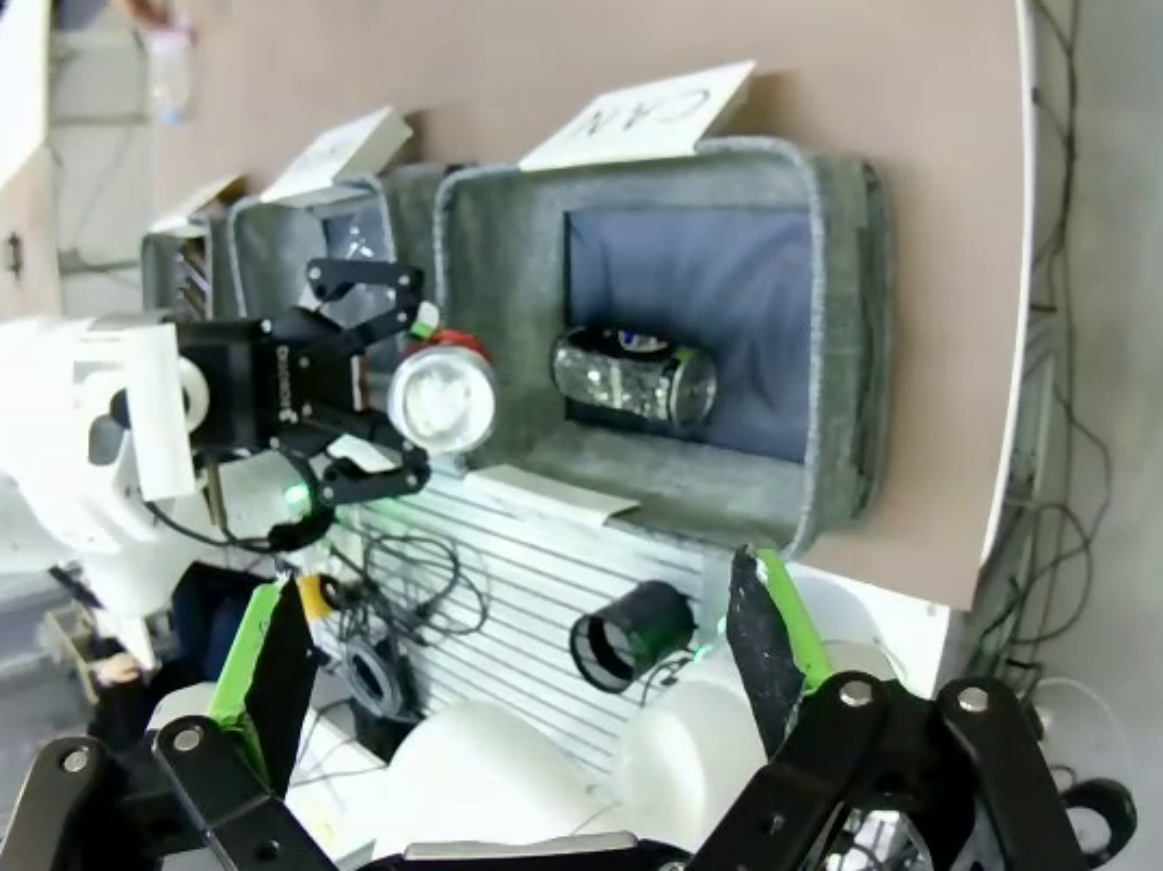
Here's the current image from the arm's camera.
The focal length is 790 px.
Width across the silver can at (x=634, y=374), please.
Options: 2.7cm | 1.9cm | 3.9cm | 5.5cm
5.5cm
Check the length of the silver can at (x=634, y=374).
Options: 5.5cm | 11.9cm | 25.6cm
11.9cm
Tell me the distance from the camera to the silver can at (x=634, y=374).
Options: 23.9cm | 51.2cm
51.2cm
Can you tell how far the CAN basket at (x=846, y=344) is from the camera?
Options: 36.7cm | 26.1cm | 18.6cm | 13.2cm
36.7cm
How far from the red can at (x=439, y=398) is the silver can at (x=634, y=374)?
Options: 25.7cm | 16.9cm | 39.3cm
16.9cm
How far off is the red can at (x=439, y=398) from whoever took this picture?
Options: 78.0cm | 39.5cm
39.5cm
